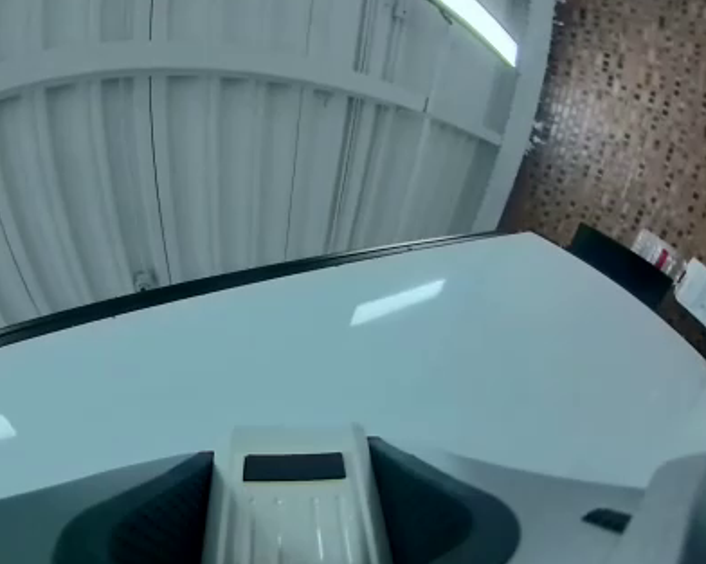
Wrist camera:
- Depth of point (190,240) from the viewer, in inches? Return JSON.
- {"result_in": 48.2}
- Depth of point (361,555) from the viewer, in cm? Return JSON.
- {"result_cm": 5.9}
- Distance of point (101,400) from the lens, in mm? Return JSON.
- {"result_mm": 88}
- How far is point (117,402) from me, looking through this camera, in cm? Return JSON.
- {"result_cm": 9.3}
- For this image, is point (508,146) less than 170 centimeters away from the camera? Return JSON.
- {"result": false}
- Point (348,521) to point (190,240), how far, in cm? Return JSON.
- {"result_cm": 145.0}
